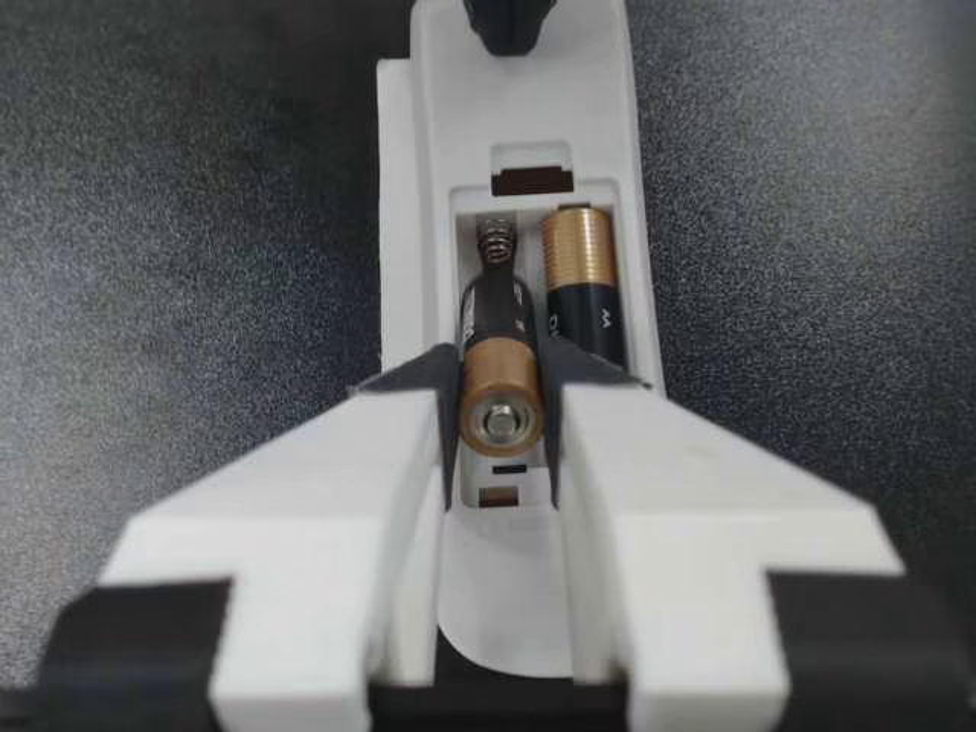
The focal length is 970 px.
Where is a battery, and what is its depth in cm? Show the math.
Location: (577, 235)
Opposite edges: (547, 291), (617, 285)
Span in the image = √((617 − 547)² + (291 − 285)²) = 70 px
Physical span ≈ 1.3 cm
Depth = focal length × physical span ÷ span in the image = 970 × 1.3 ÷ 70 = 18.0 cm
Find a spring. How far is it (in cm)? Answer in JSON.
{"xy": [496, 232], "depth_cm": 18.8}
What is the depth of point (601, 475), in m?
0.076
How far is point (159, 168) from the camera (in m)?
0.216
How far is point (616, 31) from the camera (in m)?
0.194
